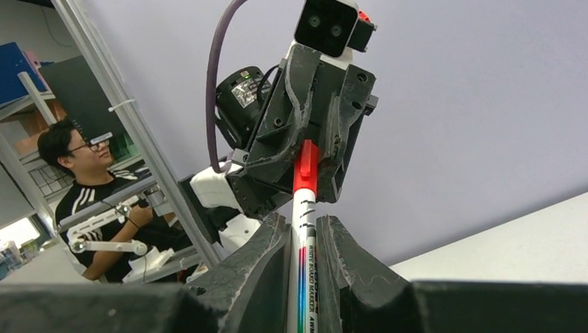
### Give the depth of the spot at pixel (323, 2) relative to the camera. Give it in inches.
10.8 inches.

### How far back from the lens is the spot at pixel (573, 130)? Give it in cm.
69.1 centimetres.

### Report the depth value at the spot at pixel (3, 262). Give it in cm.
236.4 centimetres.

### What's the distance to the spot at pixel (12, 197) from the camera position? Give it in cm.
256.9 centimetres.

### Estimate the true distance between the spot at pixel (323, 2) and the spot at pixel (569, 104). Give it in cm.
64.9 centimetres.

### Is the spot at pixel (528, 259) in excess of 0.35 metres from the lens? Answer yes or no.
Yes.

